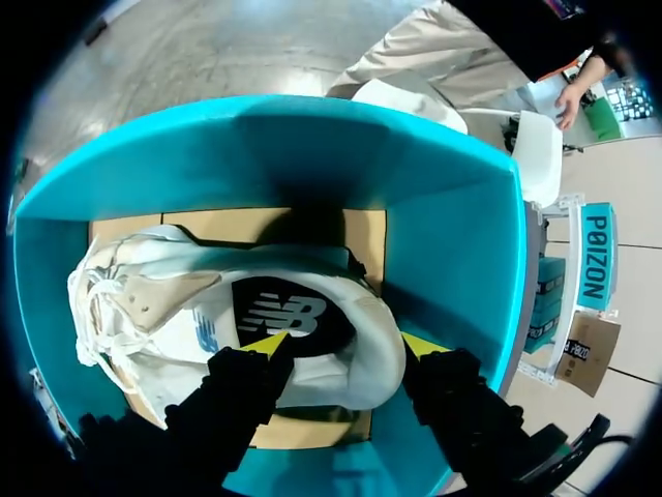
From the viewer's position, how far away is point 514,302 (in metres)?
0.07

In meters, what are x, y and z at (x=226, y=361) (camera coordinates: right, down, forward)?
(-0.046, 0.042, 0.068)

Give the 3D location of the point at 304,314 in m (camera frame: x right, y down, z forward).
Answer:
(-0.027, 0.039, 0.138)

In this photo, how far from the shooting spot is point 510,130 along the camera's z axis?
3.871ft

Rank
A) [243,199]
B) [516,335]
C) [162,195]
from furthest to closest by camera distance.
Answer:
[516,335]
[243,199]
[162,195]

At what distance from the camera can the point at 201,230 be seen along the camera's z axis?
0.518ft

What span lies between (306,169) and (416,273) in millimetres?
101

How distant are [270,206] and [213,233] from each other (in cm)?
5.6

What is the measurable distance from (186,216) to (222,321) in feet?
0.40

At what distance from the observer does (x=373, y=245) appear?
19.4cm

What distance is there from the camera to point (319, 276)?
0.290 feet

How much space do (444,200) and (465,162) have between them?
49mm

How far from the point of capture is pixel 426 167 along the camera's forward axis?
0.08 meters

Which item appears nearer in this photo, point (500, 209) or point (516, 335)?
point (500, 209)

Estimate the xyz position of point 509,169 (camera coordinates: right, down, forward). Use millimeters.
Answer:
(65, -34, 63)

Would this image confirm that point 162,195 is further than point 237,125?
Yes

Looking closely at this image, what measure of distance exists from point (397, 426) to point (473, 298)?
0.15m

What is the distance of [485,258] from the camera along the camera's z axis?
0.273ft

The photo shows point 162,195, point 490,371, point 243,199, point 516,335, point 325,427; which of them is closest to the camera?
point 490,371

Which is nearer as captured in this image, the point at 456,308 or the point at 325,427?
the point at 456,308

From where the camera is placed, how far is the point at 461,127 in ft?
2.08

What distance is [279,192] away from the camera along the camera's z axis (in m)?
0.12

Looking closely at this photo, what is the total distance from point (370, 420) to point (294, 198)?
0.842ft
